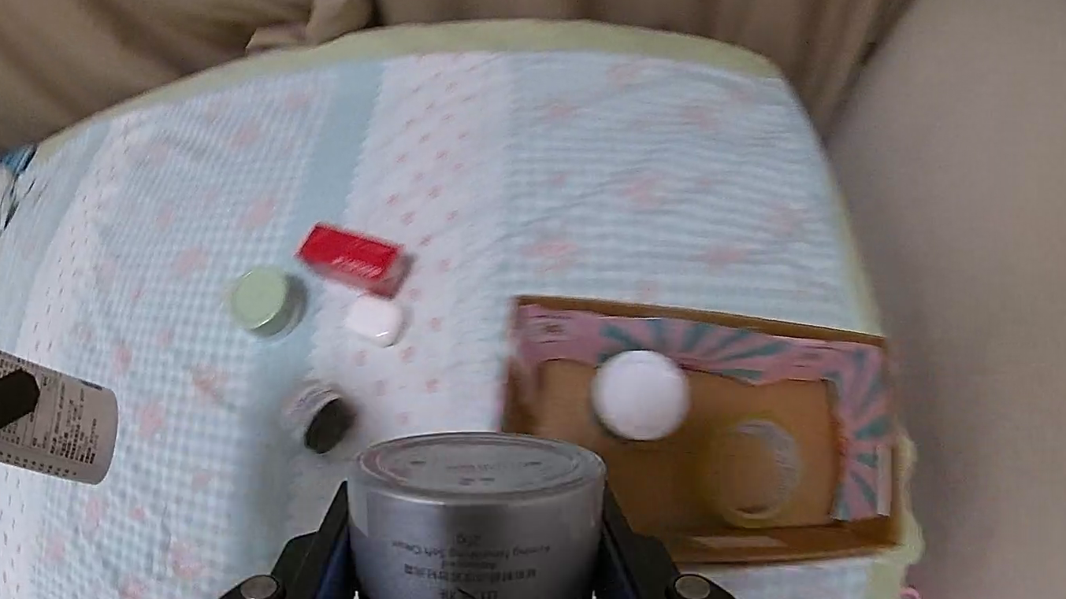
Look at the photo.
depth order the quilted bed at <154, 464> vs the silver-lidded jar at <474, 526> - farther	The quilted bed
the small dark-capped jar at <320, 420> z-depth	38.7 centimeters
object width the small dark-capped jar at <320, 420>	5.6 centimeters
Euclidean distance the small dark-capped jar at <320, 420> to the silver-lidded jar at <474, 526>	33.3 centimeters
